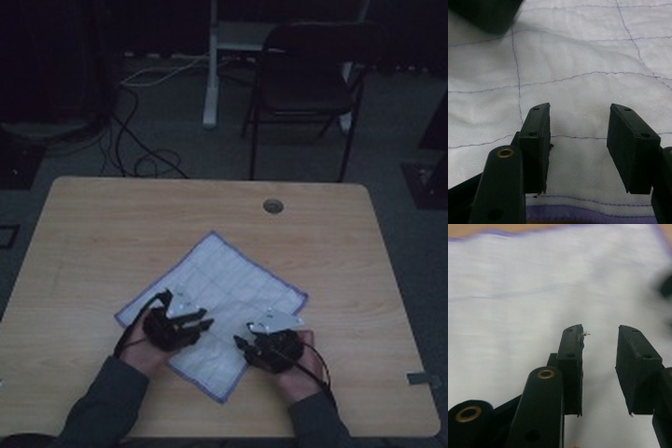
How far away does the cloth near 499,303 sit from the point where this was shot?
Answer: About 18.6cm.
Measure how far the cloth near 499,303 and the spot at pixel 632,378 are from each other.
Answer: About 14.4cm.
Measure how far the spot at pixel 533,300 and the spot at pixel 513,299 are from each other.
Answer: About 1.8cm.
